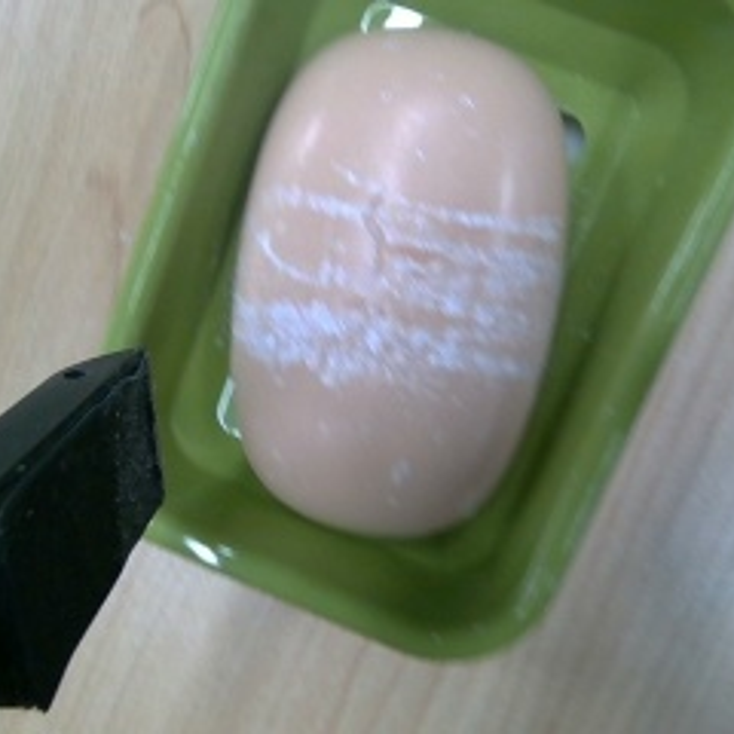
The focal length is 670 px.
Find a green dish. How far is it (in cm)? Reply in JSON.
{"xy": [665, 71], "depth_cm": 11.9}
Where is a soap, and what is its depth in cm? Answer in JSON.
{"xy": [399, 276], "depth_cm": 10.7}
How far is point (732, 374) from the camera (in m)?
0.14
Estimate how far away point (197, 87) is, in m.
0.11
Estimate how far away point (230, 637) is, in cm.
16.1
